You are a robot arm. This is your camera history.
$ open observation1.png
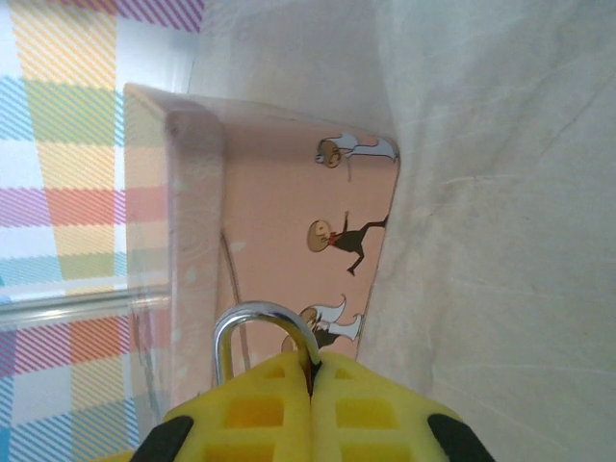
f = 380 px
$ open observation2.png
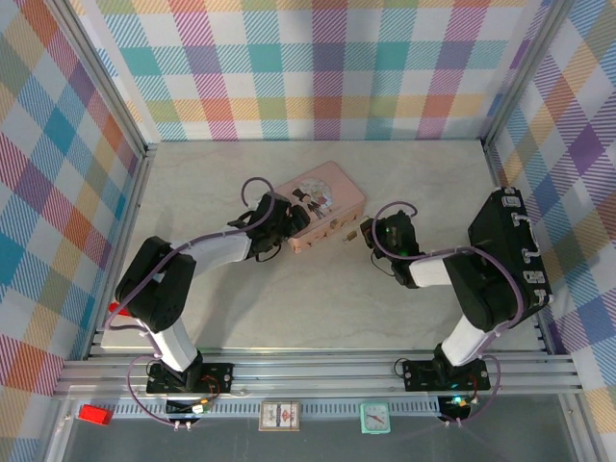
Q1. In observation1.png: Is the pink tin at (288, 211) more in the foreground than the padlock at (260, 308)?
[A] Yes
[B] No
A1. [B]

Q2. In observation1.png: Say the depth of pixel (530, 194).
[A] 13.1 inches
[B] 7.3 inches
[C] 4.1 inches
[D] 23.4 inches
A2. [C]

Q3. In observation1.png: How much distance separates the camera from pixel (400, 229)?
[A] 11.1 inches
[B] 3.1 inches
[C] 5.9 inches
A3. [C]

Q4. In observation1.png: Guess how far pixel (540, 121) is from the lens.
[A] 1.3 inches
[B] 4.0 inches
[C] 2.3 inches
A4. [B]

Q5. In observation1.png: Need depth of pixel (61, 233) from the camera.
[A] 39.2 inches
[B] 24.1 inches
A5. [B]

